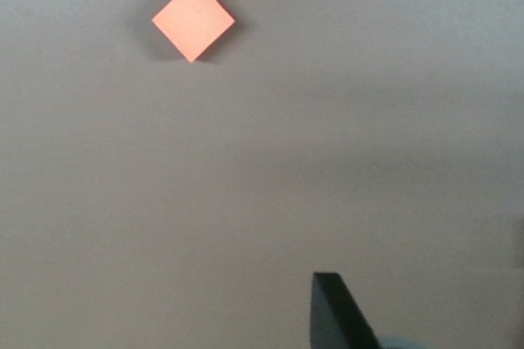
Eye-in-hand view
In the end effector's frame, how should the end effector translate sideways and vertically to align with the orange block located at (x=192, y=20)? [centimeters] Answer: Right by 1.6 centimeters / up by 10.4 centimeters
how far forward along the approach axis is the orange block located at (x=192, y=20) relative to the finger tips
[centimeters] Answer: Roughly 39.9 centimeters
